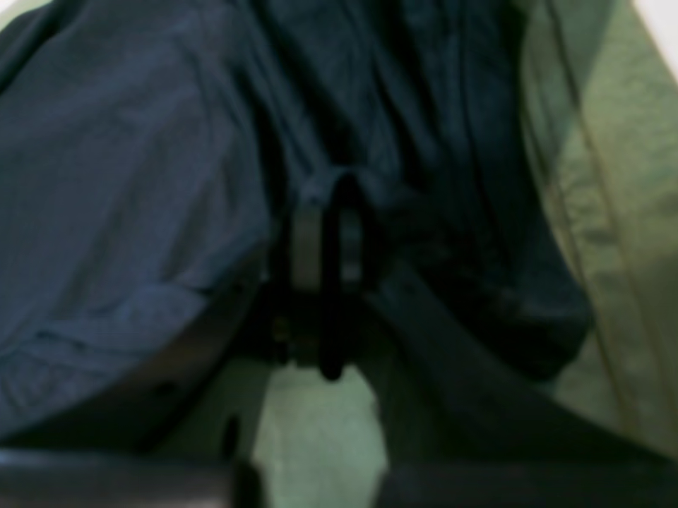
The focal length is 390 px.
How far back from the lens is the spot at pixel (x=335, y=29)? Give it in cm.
~19.5 cm.
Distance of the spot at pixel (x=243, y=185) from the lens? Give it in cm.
~19.2 cm.
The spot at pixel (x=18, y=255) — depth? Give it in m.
~0.248 m.
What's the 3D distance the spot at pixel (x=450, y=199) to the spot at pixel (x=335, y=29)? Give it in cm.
~11.1 cm.
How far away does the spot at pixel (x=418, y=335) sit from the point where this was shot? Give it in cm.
~6.9 cm.
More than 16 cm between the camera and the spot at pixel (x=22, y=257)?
Yes.
